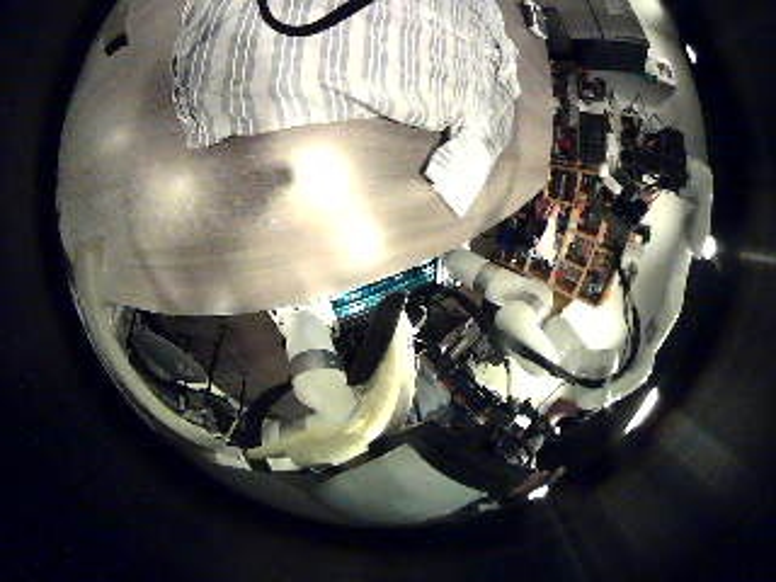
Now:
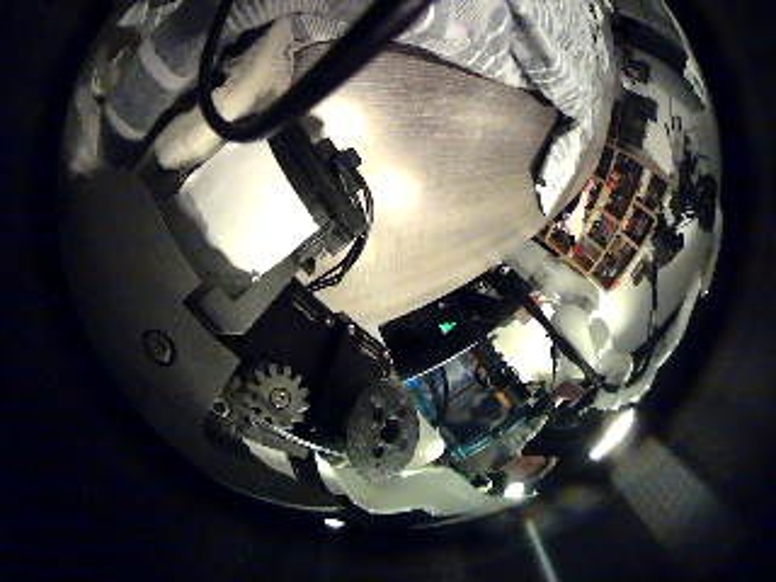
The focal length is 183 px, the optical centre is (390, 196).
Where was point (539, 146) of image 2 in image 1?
[423, 157]
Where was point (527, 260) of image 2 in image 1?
[468, 269]
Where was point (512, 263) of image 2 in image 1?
[456, 273]
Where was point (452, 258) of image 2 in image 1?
[362, 237]
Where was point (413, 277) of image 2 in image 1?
[331, 246]
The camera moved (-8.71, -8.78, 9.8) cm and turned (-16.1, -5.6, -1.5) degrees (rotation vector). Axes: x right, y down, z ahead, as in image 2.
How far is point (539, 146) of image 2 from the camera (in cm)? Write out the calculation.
In image 1: (423, 157)
Lens distortion: too large to triangulate
Estimated depth ~ 17.2 cm
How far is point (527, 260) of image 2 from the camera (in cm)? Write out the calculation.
In image 1: (468, 269)
Lens distortion: too large to triangulate
Estimated depth ~ 37.3 cm
